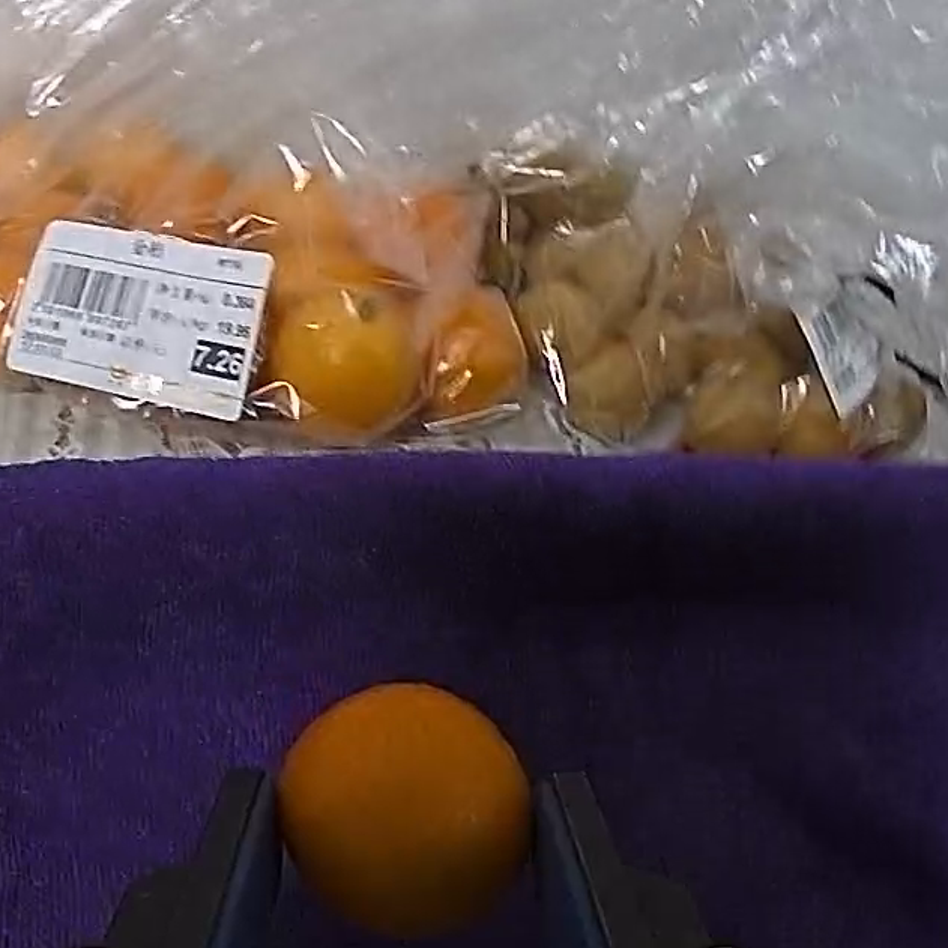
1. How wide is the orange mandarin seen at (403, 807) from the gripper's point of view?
32 mm.
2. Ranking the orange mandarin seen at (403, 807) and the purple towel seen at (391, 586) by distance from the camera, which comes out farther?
The purple towel.
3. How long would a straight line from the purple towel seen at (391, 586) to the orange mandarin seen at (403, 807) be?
60 mm.
